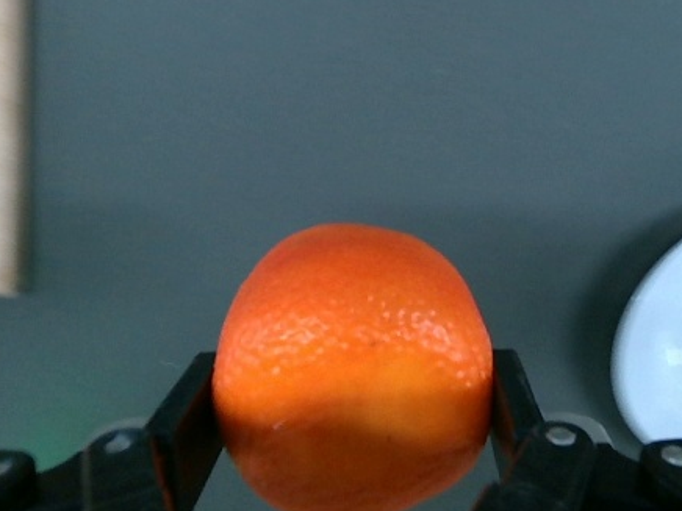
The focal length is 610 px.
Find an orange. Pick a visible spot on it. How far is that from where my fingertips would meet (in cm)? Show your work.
Where the fingertips would meet: at (359, 402), depth ≈ 16.4 cm
Orange: at (352, 377), depth ≈ 13.0 cm
Forward = object depth - fingertip depth = 13.0 - 16.4 = -3.4 cm
Right of the fingertips ≈ 0.1 cm
Down from the fingertips ≈ -1.9 cm
Total distance = √(forward² + right² + down²) = √((-3.4)² + 0.1² + (-1.9)²) = 3.9 cm
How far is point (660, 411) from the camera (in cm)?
43.7
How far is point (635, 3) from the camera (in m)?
0.387
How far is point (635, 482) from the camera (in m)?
0.105
